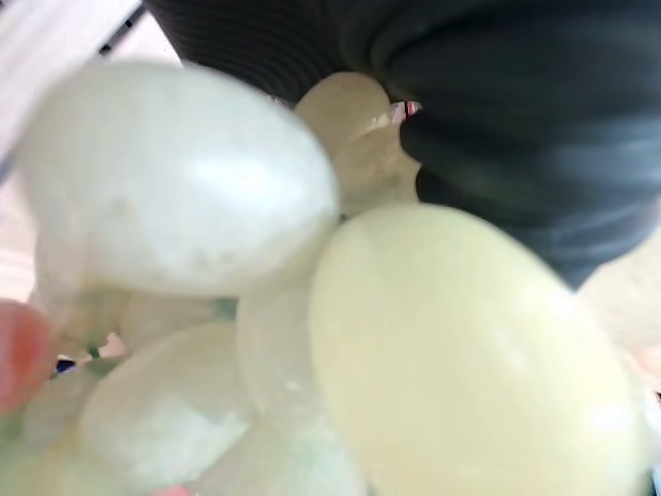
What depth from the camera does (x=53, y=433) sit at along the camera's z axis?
5.3cm

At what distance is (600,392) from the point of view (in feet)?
0.165

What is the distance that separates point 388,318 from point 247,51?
0.108 metres

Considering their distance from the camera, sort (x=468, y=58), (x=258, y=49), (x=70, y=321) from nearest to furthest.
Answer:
(x=468, y=58), (x=70, y=321), (x=258, y=49)

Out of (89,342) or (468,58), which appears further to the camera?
(89,342)

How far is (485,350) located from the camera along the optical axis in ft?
0.154

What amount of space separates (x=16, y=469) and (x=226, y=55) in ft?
0.412

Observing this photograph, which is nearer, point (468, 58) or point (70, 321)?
point (468, 58)

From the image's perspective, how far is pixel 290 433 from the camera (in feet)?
0.171

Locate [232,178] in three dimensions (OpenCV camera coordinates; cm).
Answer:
(-1.5, -1.3, 4.8)

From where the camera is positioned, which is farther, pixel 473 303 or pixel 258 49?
pixel 258 49

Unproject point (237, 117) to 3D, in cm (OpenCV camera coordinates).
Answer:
(-1.5, -2.3, 4.9)

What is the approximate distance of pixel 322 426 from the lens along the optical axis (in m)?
0.054

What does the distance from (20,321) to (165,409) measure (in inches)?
1.39

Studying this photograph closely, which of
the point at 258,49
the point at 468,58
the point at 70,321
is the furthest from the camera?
the point at 258,49

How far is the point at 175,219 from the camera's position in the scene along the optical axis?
1.81 inches

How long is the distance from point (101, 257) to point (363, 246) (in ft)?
0.133

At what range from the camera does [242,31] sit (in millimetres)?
107

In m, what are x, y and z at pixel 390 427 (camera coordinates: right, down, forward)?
(0.009, 0.026, 0.052)

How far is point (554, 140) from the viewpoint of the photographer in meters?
0.042

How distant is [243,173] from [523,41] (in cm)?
3.8

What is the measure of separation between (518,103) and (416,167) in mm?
31

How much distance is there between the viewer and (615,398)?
2.04 inches
